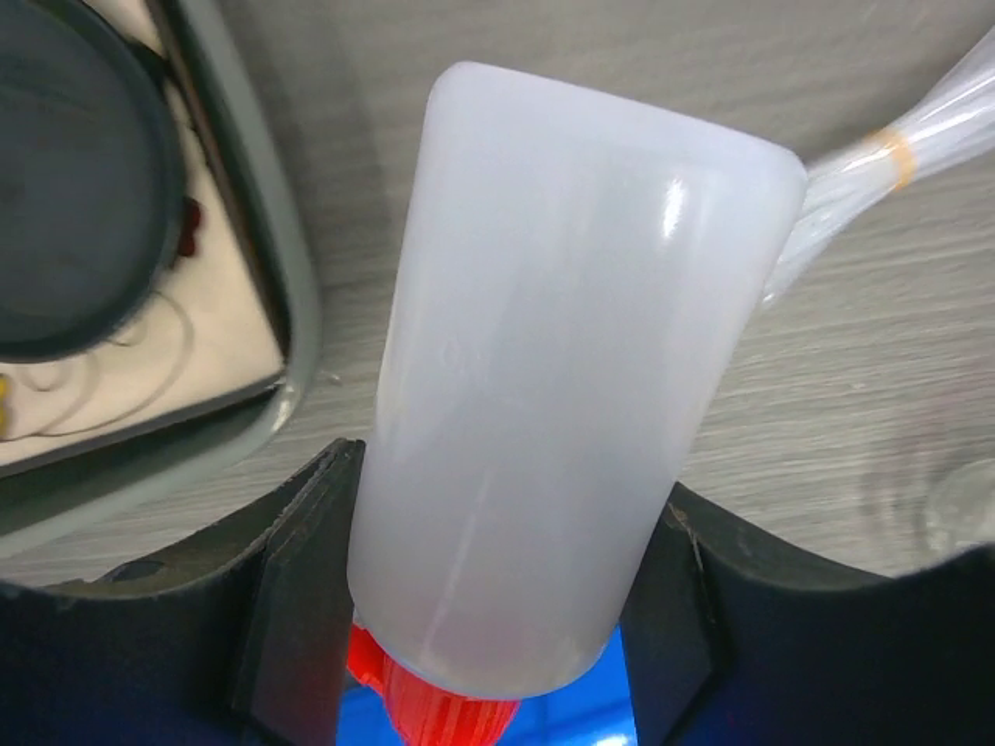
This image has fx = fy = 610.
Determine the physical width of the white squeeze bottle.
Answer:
around 5.0cm
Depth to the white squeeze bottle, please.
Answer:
around 7.9cm
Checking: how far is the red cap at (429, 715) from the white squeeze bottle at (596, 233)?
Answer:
around 10.6cm
